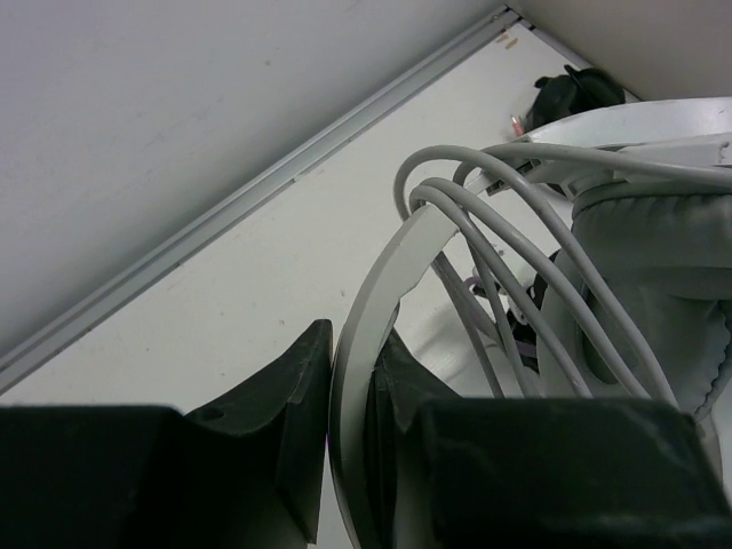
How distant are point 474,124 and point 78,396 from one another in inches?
26.55

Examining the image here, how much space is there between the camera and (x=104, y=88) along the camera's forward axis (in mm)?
459

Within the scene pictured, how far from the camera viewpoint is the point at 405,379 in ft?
0.304

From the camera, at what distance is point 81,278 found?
61.7 cm

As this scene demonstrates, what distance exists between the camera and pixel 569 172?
0.130 metres

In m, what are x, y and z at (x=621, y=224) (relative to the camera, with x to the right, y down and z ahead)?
(0.083, -0.018, 0.145)

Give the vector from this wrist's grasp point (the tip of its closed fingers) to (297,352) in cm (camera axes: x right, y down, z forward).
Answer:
(-1.2, 0.2, -3.8)

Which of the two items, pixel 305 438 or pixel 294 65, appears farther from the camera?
pixel 294 65

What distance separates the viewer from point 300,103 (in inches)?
25.95

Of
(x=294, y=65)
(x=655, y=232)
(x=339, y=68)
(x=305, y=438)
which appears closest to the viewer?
(x=305, y=438)

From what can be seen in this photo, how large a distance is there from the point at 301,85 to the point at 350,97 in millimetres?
113

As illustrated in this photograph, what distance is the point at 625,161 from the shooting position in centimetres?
11.4

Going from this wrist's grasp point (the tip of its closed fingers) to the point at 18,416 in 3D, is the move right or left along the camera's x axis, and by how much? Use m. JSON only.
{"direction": "left", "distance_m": 0.021}

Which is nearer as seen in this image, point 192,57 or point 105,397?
point 192,57

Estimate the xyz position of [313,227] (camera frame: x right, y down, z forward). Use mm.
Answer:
(-79, -76, 639)

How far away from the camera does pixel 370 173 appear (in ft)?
2.190

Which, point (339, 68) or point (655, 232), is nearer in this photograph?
point (655, 232)

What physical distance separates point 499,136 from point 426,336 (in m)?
0.337

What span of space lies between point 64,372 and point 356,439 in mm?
616

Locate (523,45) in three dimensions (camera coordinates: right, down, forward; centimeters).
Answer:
(26.1, -39.8, 74.9)

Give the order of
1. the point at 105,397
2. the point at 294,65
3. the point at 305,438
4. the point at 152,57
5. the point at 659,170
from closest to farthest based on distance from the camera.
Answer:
1. the point at 305,438
2. the point at 659,170
3. the point at 152,57
4. the point at 105,397
5. the point at 294,65

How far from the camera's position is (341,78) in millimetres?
678

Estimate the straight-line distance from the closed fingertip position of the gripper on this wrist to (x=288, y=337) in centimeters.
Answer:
44.8

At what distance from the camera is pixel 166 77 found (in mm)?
494

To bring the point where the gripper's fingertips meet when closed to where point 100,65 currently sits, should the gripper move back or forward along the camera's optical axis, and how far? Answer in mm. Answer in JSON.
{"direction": "forward", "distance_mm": 290}

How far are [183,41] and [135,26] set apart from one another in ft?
0.171
